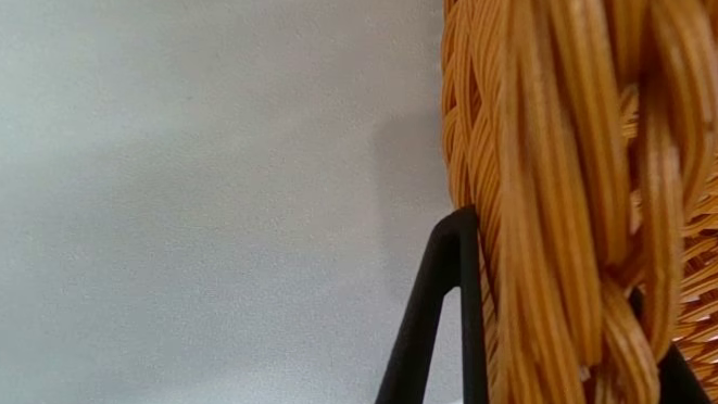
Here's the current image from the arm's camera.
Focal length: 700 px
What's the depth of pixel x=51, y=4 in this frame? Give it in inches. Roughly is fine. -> approx. 6 in
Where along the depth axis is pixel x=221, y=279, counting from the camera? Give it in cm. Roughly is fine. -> approx. 18 cm
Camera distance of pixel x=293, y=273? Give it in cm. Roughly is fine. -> approx. 19 cm
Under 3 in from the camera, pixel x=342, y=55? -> no
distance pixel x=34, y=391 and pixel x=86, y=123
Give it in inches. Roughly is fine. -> approx. 3 in
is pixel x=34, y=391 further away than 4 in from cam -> yes
